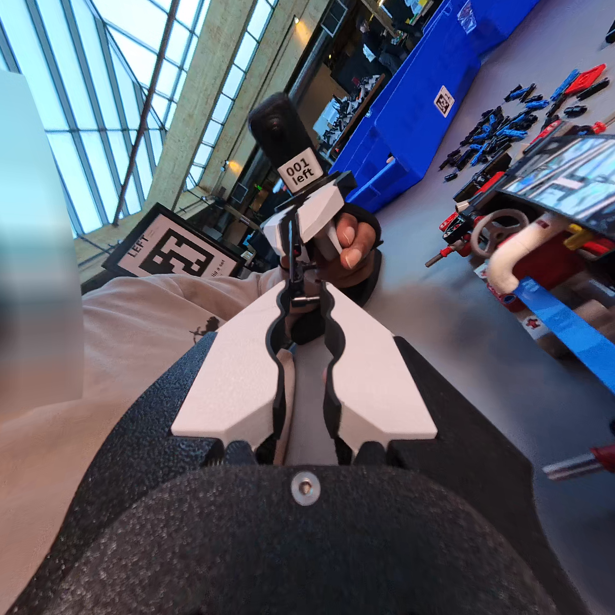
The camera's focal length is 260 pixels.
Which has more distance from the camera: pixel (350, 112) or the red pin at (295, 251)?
Pixel (350, 112)
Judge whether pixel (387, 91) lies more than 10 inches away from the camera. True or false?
True
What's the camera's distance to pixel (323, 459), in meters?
Approximately 0.211 meters
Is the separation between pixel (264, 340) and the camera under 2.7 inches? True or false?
False
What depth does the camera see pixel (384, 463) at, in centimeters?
Approximately 5.8 centimeters
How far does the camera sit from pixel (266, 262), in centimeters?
Approximately 393.0 centimeters
